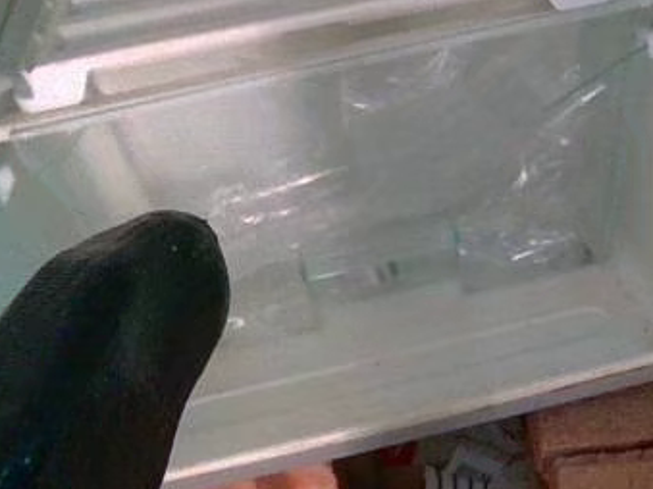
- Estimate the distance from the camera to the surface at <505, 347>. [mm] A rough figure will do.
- ~530 millimetres.
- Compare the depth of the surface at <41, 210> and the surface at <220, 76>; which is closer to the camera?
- The surface at <220, 76>.
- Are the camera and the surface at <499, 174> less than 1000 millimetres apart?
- Yes.
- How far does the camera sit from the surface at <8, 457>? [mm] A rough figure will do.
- ~61 millimetres.
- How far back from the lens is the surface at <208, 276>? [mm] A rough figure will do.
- ~99 millimetres.
